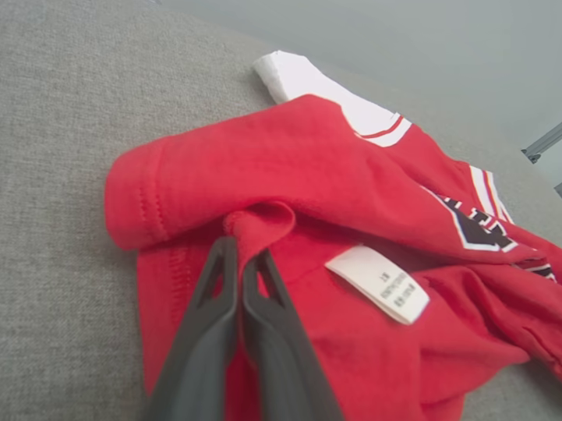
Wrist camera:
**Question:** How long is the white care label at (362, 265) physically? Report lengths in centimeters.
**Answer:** 3.1 cm

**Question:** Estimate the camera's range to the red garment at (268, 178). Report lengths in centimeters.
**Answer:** 12.0 cm

